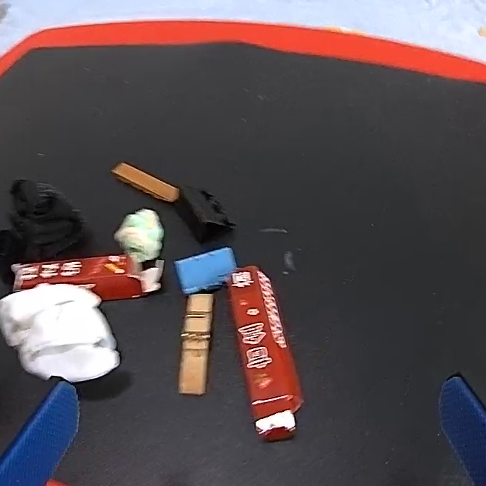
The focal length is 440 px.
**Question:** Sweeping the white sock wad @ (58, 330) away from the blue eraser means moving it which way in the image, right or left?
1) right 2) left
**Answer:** 2

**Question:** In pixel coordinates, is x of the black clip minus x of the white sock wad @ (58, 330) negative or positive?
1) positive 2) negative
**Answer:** 1

